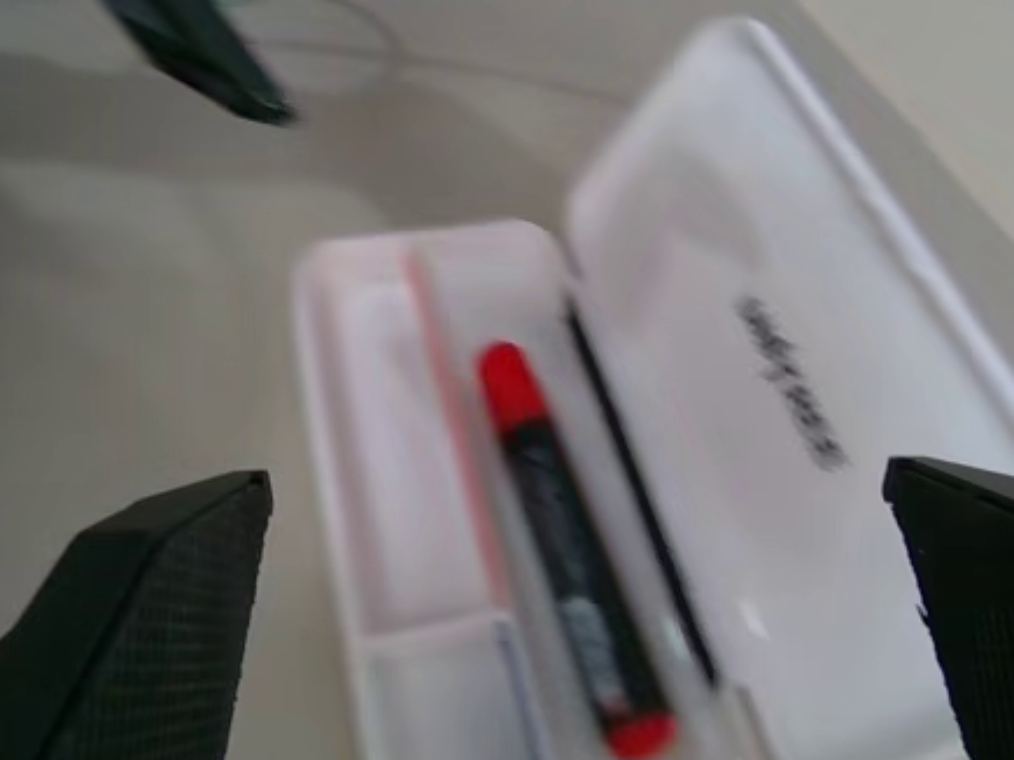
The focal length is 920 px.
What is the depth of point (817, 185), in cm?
22.4
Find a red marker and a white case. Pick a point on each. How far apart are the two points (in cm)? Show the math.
Red marker: at (635, 719), depth ≈ 21.0 cm
White case: at (786, 341), depth ≈ 22.8 cm
Difference across the image ≈ 9.7 cm
Depth difference = 22.8 − 21.0 = 1.8 cm
Distance = √(difference across the image² + depth difference²) = √(9.7² + 1.8²) = 9.9 cm
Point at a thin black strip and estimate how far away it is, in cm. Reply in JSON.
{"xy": [574, 322], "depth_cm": 28.9}
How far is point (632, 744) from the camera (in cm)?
21.2
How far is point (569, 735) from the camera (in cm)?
22.5
